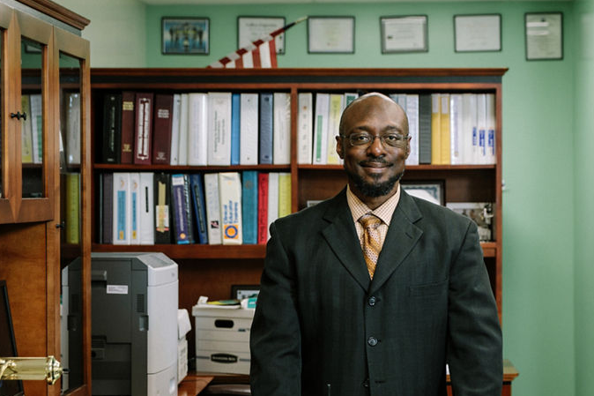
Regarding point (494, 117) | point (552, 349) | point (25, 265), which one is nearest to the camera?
point (25, 265)

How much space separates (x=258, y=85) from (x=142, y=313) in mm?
1536

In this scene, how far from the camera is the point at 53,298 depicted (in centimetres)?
265

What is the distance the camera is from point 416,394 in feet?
6.69

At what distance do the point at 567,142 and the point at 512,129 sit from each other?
36cm

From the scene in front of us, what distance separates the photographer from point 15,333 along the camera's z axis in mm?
2580

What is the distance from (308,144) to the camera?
14.6 feet

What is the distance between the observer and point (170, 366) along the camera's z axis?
3.57m

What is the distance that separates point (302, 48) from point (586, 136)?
190 centimetres

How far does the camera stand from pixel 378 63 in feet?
18.8

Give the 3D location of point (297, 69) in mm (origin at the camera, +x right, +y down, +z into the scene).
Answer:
(7, -627, 4360)

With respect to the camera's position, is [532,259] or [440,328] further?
[532,259]

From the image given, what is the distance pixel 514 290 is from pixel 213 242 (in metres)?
2.17

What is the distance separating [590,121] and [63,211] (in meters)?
3.39

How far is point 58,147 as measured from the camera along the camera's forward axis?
274cm

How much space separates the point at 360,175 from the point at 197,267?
2829mm

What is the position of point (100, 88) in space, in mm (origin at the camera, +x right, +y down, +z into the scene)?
(-985, -553, 4659)

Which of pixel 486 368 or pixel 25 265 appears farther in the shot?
pixel 25 265

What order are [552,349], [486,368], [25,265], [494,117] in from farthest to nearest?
[552,349] → [494,117] → [25,265] → [486,368]

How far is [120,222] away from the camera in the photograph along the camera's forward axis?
4.59m

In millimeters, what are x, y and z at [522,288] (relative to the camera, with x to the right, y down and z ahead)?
(1465, 592, 5629)

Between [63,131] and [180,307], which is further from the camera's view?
[180,307]

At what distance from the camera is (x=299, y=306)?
6.87ft
